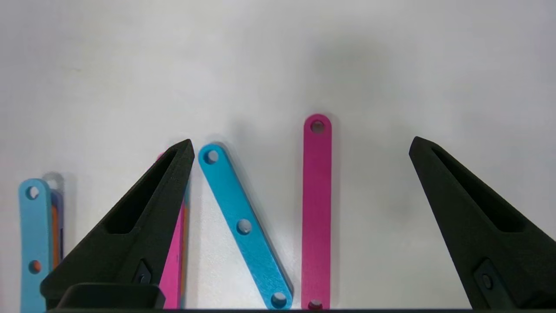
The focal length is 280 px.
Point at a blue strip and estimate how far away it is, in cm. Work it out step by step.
Pixel: (267, 274)
Edge pixels: (232, 234), (258, 221)
Apparent size = sqrt((258 - 232)**2 + (234 - 221)**2) = 29 px
True size ~ 1.8 cm
Depth = focal length * true size / apparent size = 280 * 1.8 / 29 = 17.4 cm
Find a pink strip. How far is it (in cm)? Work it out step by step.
Pixel: (317, 128)
Edge pixels: (302, 211), (330, 211)
Apparent size = 330 - 302 = 28 px
True size ~ 1.7 cm
Depth = focal length * true size / apparent size = 280 * 1.7 / 28 = 17.0 cm
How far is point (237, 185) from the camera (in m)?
0.181
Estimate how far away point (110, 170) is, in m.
0.198
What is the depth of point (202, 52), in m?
0.196
